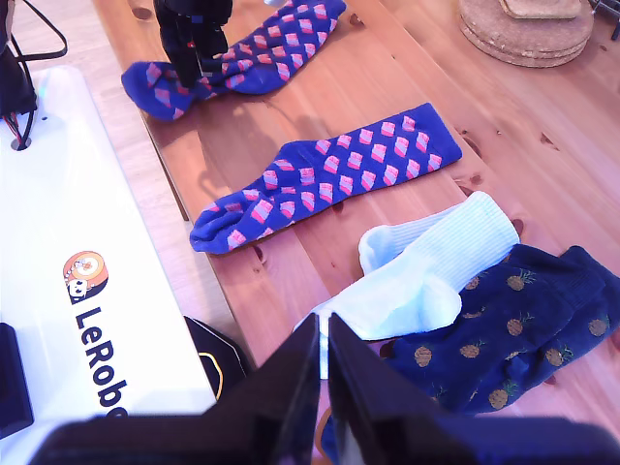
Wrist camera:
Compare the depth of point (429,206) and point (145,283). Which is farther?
point (429,206)

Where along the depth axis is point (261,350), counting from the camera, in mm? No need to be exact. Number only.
378

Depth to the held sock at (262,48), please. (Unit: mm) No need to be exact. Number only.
548

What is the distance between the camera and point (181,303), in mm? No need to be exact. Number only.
1193

